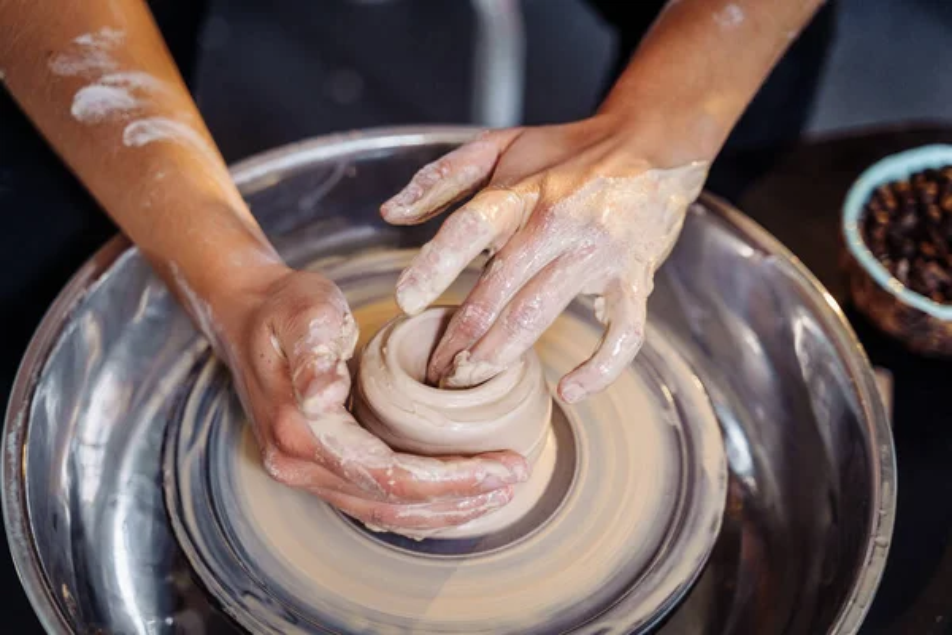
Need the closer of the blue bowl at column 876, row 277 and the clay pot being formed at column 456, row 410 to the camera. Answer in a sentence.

Of the blue bowl at column 876, row 277 and the clay pot being formed at column 456, row 410, the lower depth value goes to the clay pot being formed.

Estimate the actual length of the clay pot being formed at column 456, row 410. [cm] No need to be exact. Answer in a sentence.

The physical length of the clay pot being formed at column 456, row 410 comes to roughly 10 cm.

